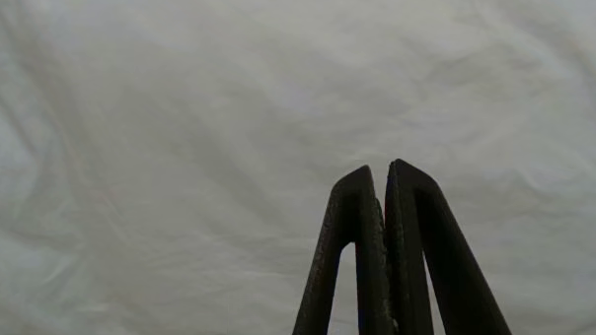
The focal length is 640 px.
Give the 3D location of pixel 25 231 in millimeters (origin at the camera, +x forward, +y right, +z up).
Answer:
(472, -197, -46)

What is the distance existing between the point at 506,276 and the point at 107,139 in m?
0.266

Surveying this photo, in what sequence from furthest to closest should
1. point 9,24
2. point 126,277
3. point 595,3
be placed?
point 126,277 > point 9,24 > point 595,3

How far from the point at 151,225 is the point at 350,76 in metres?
0.166

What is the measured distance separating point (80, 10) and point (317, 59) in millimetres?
143

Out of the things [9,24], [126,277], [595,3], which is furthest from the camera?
[126,277]

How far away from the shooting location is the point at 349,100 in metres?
0.384

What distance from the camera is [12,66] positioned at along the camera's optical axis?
1.374 feet

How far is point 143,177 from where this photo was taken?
0.420 meters

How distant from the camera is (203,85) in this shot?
0.391 metres

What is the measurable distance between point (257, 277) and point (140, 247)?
83mm

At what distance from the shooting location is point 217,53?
387 millimetres

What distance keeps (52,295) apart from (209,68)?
234 millimetres

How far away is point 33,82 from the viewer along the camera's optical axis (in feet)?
1.377

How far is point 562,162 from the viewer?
0.379 metres

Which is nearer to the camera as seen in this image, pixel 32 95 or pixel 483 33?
pixel 483 33

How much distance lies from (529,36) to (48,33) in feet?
0.932

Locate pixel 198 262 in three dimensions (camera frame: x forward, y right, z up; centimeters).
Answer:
(43.7, -6.7, -6.4)

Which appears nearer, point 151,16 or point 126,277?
point 151,16

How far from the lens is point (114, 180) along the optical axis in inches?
16.77

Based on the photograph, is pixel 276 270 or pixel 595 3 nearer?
pixel 595 3

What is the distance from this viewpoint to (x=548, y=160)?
15.00 inches

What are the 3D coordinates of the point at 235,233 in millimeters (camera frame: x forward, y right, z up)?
(422, -41, -43)
